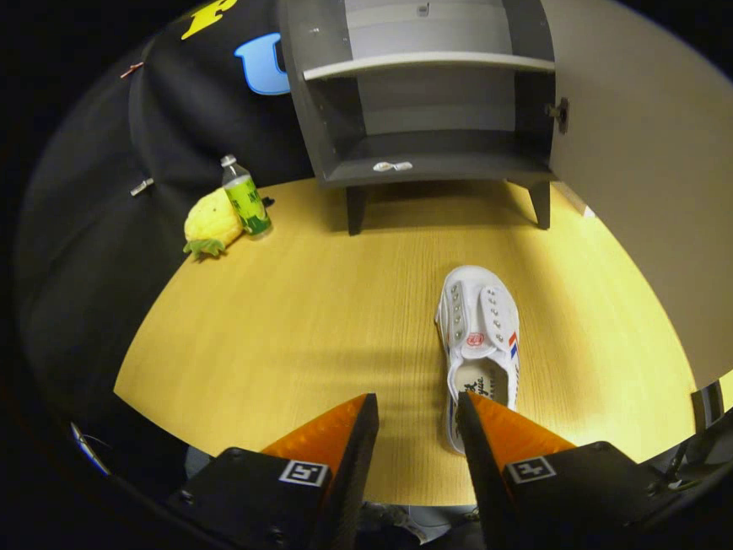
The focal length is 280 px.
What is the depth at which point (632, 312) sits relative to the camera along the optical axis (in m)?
0.238

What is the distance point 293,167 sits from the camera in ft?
2.495

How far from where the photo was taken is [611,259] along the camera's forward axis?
1.023 feet

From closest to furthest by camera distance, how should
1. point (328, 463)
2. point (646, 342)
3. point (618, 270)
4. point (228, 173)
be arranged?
point (328, 463), point (646, 342), point (618, 270), point (228, 173)

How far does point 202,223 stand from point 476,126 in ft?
2.165

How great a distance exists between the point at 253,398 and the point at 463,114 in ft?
2.335

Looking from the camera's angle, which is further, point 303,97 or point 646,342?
point 303,97

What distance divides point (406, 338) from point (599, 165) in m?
0.316

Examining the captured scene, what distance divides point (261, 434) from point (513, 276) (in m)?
0.411

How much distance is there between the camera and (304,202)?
67.0 cm

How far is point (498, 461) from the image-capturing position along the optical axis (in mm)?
67

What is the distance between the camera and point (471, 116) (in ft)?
1.599

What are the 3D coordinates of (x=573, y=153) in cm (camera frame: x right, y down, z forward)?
(23.3, -17.1, 22.8)

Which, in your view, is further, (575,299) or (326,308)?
(326,308)

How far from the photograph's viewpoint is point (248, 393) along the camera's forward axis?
0.316 m

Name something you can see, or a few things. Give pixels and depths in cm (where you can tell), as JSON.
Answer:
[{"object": "white shoe", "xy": [477, 343]}, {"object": "grey shoe cabinet", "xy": [428, 78], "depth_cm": 43.6}, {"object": "plush pineapple", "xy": [210, 220], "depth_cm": 54.2}, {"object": "green-labelled bottle", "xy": [245, 198], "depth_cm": 50.8}]

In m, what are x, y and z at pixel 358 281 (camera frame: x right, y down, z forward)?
(-0.012, 0.011, 0.420)

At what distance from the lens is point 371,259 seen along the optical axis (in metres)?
0.449
